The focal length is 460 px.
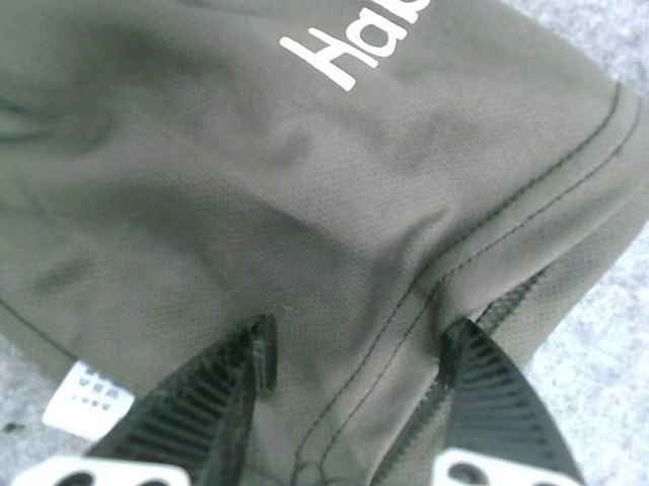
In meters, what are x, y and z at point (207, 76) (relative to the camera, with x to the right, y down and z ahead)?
(-0.037, -0.049, 0.135)

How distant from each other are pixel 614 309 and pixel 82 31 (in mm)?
179

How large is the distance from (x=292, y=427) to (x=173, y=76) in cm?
11.1

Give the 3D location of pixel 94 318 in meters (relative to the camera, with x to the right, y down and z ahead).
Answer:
(-0.071, 0.023, 0.137)

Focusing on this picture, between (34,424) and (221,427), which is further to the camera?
(34,424)

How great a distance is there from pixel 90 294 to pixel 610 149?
6.44 inches

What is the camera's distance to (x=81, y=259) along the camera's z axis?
0.139m

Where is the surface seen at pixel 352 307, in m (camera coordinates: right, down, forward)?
(0.006, 0.019, 0.138)

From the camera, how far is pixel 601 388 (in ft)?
0.445

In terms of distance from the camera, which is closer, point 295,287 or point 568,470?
point 568,470

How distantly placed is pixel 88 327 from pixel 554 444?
127mm

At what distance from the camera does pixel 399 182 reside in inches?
5.37

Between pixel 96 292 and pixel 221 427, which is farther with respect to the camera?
pixel 96 292

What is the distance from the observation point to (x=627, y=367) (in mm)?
136

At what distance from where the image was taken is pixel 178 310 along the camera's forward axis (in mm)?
138

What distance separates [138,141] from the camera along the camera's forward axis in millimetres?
135

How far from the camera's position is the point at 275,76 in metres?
0.134

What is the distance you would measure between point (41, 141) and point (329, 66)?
9.1cm

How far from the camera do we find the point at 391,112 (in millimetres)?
136

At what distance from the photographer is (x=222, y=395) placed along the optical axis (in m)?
0.110

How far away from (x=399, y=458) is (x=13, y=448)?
0.109 metres
